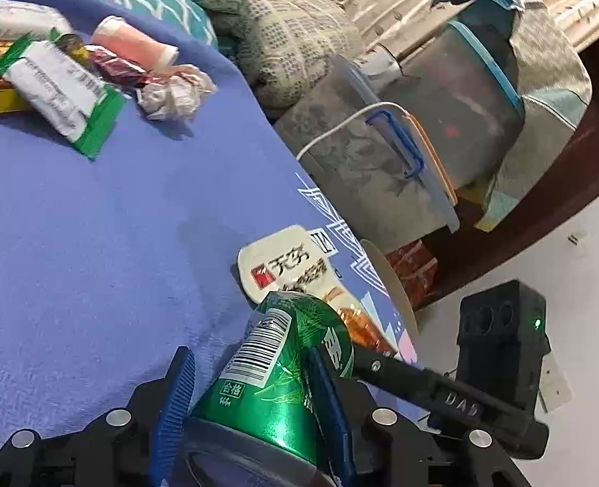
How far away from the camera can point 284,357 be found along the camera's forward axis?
0.109m

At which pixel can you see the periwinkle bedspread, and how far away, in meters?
[20,265], 0.097 meters

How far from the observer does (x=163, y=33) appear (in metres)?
0.357

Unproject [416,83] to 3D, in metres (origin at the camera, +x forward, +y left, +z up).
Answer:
(0.662, -0.276, 0.367)

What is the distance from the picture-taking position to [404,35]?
3.570 ft

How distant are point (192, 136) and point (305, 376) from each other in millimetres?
257

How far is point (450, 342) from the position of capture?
1143 millimetres

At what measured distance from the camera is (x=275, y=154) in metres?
0.461

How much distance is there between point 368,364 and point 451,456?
11.2cm

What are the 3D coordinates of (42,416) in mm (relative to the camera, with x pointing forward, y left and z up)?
(74, 85, -57)

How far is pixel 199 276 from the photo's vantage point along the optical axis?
0.186 m

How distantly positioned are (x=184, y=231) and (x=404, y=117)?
572 millimetres

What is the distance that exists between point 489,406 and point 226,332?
0.148m

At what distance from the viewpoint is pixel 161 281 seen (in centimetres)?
15.8

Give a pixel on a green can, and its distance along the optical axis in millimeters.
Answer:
(270, 399), 90 millimeters

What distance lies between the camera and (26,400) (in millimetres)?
73

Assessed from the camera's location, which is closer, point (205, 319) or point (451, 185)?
point (205, 319)

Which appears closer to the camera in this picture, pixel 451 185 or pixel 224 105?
pixel 224 105

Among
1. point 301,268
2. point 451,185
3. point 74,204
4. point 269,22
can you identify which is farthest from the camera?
point 451,185
